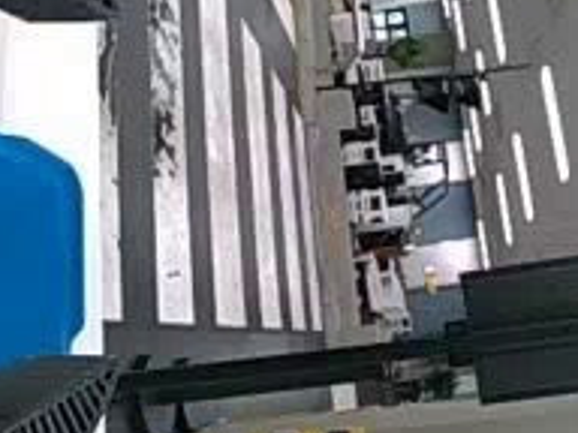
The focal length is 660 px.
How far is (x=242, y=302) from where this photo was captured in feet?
12.92

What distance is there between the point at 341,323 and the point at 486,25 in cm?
360.3

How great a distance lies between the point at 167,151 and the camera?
3030 millimetres

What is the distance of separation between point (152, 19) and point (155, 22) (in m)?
0.03

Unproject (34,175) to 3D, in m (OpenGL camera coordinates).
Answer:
(-0.173, 0.028, -0.464)

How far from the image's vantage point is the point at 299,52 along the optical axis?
22.878 ft

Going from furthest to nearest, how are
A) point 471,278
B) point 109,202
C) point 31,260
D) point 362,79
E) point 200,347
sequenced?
point 362,79
point 200,347
point 109,202
point 471,278
point 31,260

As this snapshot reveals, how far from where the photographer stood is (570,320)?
153.8 centimetres

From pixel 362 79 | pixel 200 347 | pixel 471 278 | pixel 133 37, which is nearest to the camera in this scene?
pixel 471 278

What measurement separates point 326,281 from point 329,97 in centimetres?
204.7

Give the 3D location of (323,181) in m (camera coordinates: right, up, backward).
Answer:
(0.409, 0.402, -7.498)

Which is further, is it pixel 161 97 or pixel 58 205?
pixel 161 97

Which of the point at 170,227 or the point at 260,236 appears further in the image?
the point at 260,236

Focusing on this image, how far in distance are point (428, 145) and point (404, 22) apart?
144.5cm

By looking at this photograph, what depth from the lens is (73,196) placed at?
48.7 cm

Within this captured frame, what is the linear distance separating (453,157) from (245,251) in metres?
4.23

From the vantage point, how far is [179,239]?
305.1 cm

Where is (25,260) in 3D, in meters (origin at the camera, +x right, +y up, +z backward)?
(-0.181, -0.030, -0.471)

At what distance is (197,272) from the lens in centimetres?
324.8

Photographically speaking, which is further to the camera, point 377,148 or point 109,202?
point 377,148

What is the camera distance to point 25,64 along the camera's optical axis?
581 mm

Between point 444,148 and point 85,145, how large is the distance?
727.0 centimetres

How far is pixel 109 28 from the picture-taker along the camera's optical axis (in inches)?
101.46
